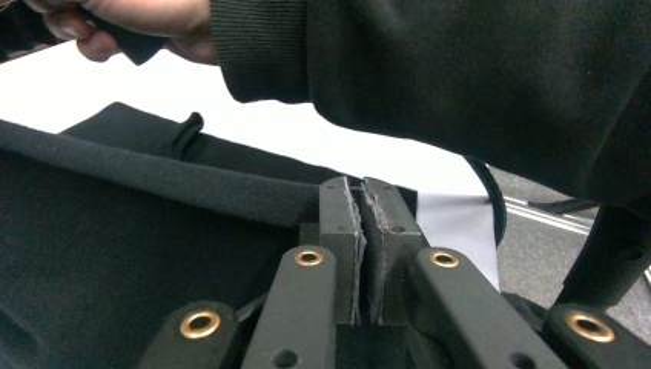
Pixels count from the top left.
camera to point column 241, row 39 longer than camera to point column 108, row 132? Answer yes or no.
no
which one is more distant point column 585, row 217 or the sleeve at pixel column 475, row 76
Point column 585, row 217 lies farther out.
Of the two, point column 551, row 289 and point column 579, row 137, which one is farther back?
Farther: point column 551, row 289
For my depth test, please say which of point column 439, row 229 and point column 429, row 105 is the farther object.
Point column 439, row 229 is further away.
